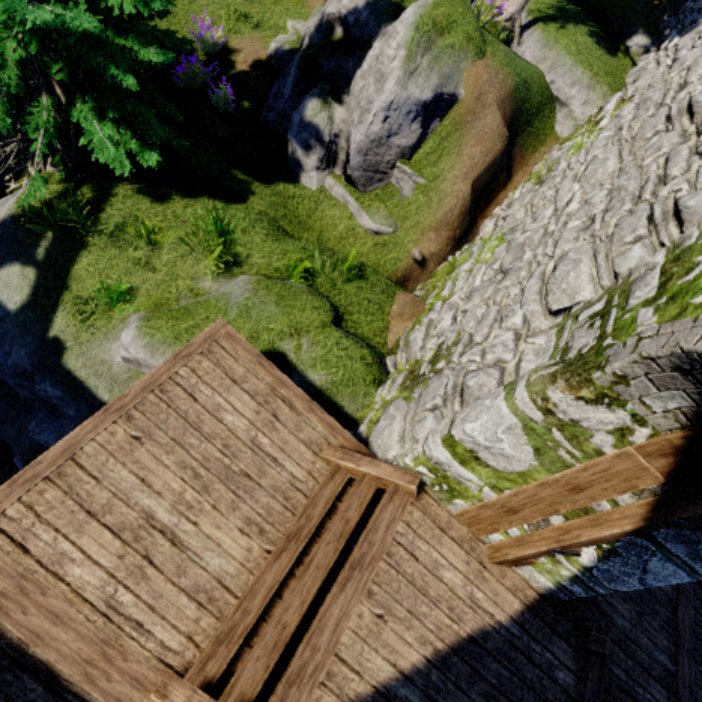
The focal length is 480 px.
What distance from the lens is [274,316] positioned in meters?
7.02

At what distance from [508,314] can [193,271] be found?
4.76 m

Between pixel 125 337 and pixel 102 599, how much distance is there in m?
3.88

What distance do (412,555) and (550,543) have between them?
1.32 metres

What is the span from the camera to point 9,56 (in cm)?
650

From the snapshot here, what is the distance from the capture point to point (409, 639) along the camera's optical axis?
425 centimetres

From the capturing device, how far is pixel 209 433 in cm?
486

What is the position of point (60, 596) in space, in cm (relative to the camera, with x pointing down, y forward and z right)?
(184, 369, -217)

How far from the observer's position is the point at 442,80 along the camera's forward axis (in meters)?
7.73

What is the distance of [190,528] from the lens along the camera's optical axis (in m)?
4.35

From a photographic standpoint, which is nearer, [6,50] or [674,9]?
[6,50]

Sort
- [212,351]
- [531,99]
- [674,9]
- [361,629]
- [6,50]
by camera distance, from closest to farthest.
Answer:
[361,629] < [212,351] < [6,50] < [531,99] < [674,9]

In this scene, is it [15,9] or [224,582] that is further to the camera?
[15,9]

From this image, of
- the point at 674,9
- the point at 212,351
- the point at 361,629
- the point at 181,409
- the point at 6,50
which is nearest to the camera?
the point at 361,629

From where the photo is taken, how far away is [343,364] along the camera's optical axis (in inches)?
271

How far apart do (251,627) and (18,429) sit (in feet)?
20.3

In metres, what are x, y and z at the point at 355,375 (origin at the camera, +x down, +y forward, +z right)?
(0.35, 6.86, 0.08)

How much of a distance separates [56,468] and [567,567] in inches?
191

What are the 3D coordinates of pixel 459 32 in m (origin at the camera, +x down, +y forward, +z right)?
(-5.10, 7.71, 1.75)

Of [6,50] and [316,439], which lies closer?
[316,439]

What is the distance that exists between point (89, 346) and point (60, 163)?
316cm

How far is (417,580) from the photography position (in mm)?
4566

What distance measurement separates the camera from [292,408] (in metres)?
5.48
